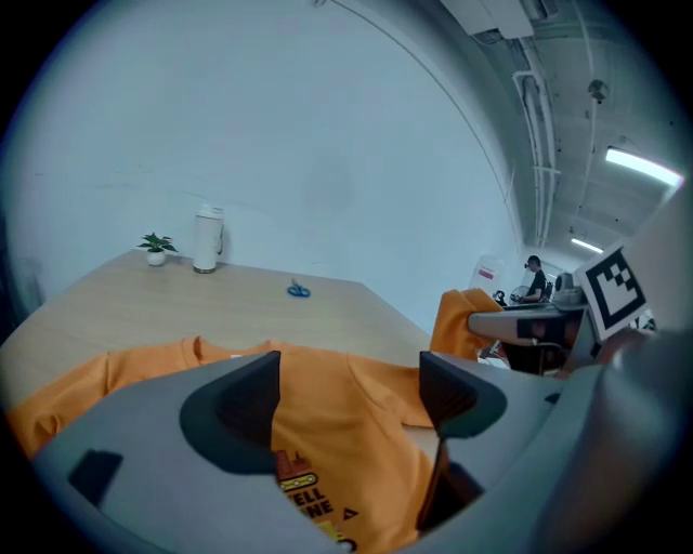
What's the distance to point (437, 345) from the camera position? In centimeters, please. approx. 19.7 centimeters
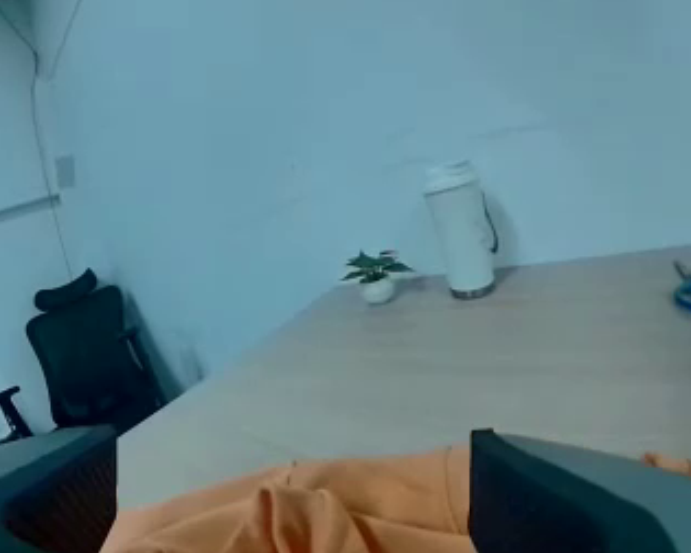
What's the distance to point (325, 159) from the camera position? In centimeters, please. approx. 65.7 centimeters
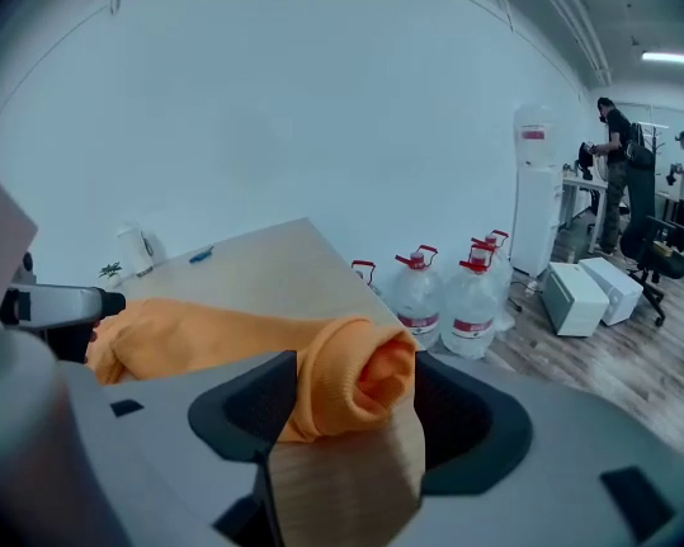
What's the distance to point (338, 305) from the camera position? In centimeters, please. approx. 21.9 centimeters
